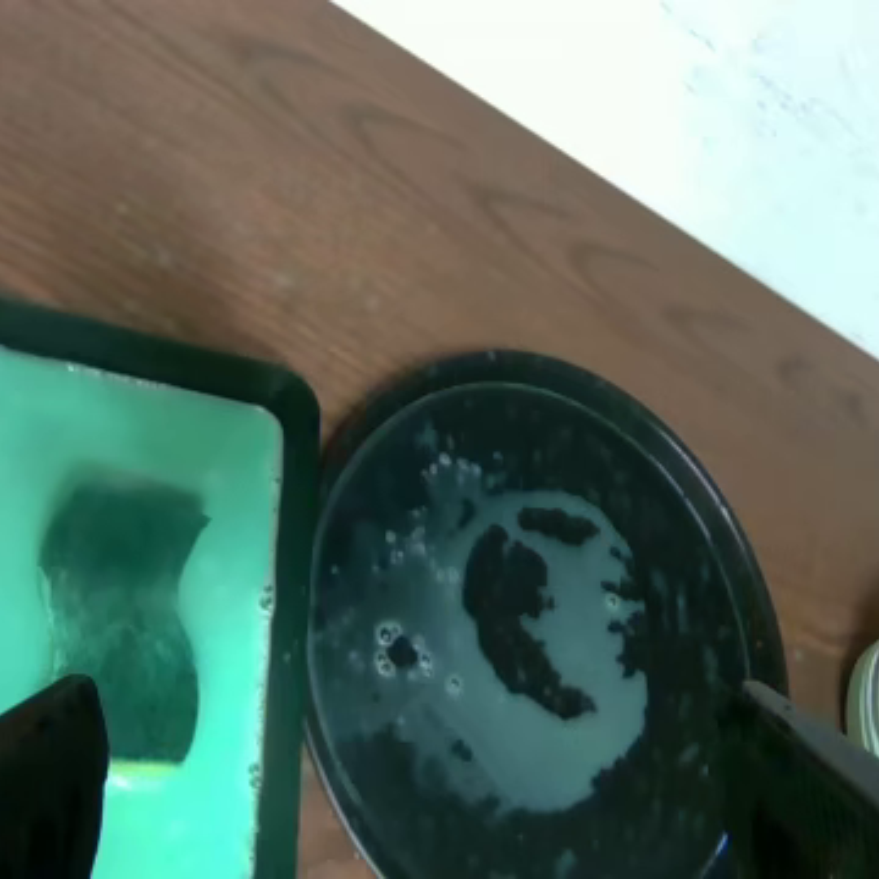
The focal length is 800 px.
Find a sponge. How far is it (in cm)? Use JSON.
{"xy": [125, 611], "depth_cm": 36.1}
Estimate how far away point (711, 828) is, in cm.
47.9
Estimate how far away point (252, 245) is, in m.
0.478
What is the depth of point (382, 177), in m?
0.552
